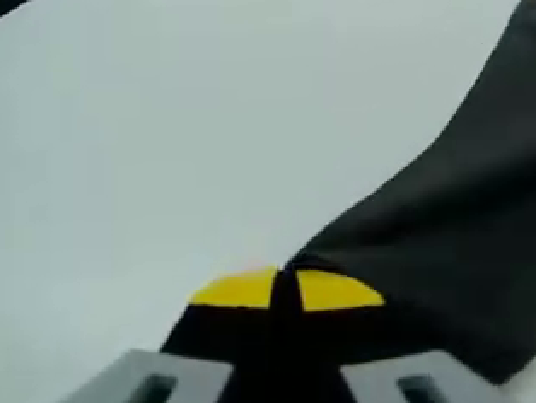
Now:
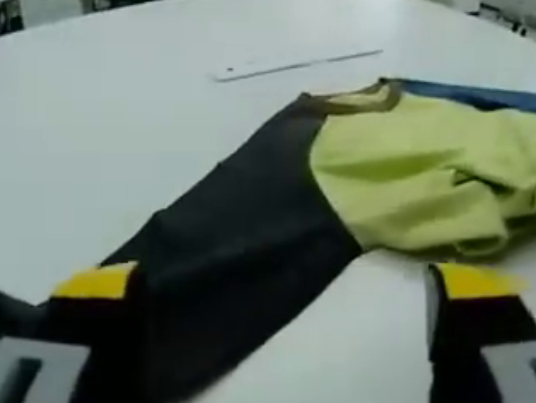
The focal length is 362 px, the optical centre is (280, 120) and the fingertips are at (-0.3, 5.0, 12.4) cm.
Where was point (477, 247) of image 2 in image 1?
out of view
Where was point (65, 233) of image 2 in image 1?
[301, 136]
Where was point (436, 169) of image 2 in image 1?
out of view
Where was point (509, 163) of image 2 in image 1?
out of view
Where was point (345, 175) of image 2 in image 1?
out of view
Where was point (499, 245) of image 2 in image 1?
out of view
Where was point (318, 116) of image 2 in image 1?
out of view
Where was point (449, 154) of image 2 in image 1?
out of view
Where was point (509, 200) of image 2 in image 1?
out of view
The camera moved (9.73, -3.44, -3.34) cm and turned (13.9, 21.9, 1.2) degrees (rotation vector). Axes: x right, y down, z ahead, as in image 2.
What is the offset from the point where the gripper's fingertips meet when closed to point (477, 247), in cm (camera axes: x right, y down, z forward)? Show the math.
In image 1: out of view, so can't triangulate
Estimated depth ≈ 21.1 cm
Right of the camera ≈ 13.6 cm
Down from the camera ≈ 8.8 cm
Offset = (right, down, depth) − fingertips = (13.6, 8.8, 21.1) − (-0.3, 5.0, 12.4) = (13.9, 3.8, 8.7) cm
If I closed now, would that point be between the fingertips? no
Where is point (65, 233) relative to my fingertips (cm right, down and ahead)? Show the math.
In image 1: (301, 136)
Lens distortion: too large to triangulate
Estimated depth ≈ 23.9 cm
Right of the camera ≈ -17.0 cm
Down from the camera ≈ 8.9 cm
Offset = (right, down, depth) − fingertips = (-17.0, 8.9, 23.9) − (-0.3, 5.0, 12.4) = (-16.7, 3.9, 11.5) cm
If I closed now, would that point be between the fingertips? no
